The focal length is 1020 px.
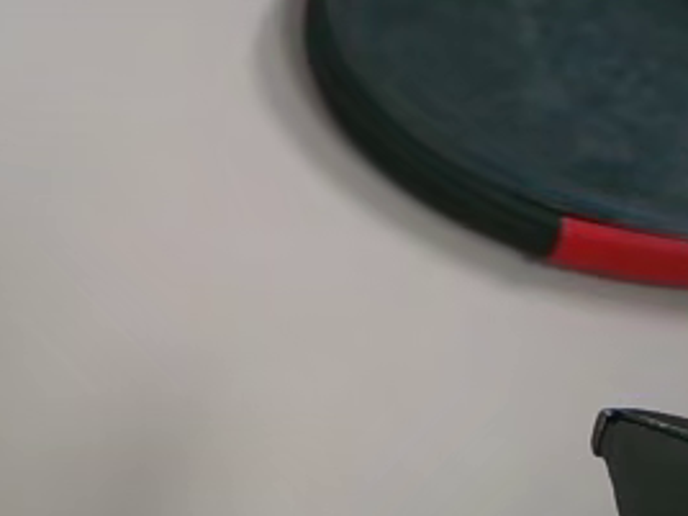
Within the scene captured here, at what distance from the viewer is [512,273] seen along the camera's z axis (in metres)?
0.24

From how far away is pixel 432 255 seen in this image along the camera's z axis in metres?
0.24

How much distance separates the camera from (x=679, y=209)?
9.65 inches

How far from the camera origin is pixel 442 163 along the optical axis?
0.24m

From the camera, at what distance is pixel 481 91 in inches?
10.13

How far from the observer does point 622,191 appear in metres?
0.24
